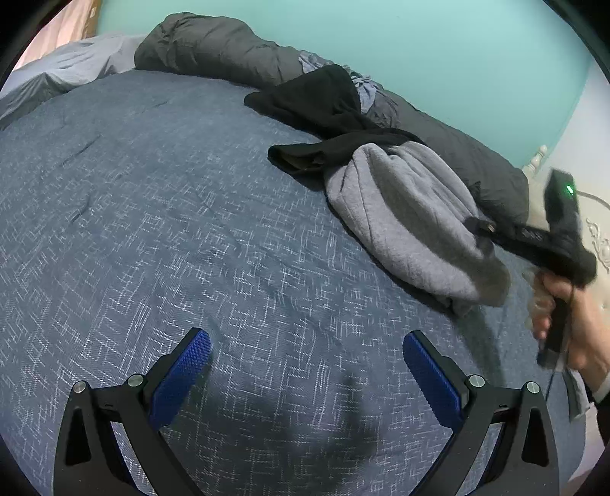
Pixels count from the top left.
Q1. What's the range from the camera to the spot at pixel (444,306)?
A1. Estimated at 277 mm.

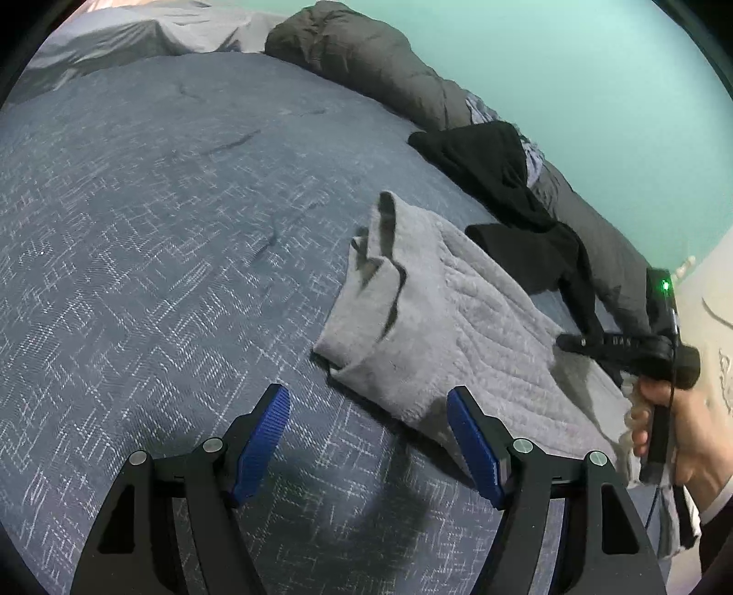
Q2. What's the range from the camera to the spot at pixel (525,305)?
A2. Estimated at 252 mm.

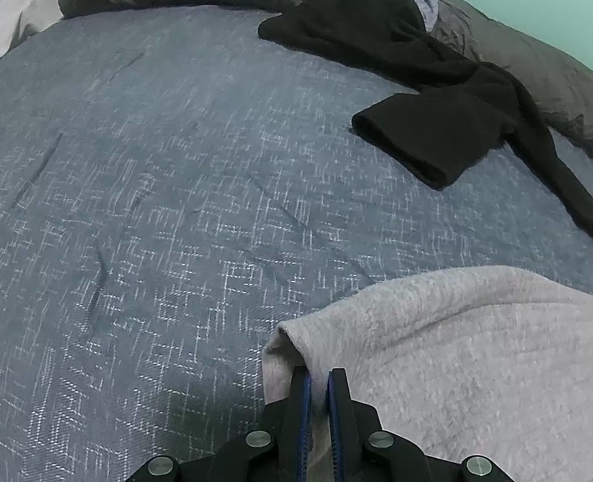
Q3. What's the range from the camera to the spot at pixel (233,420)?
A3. Estimated at 130 mm.

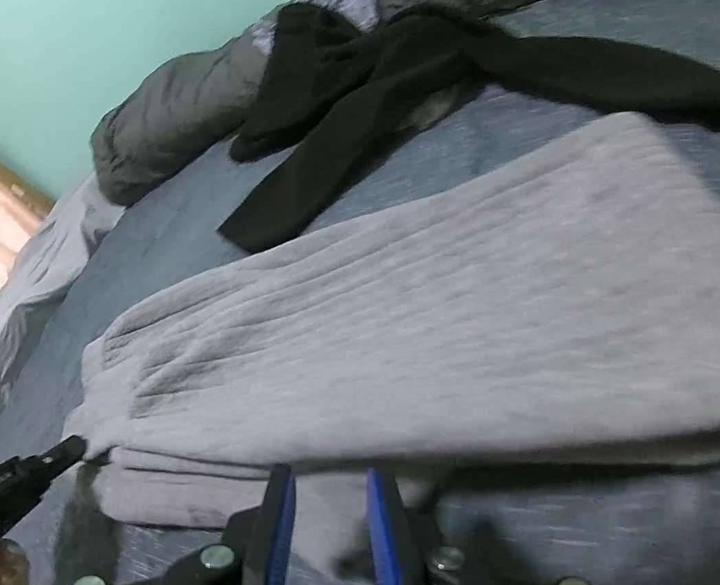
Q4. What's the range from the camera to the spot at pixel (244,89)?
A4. Estimated at 746 mm.

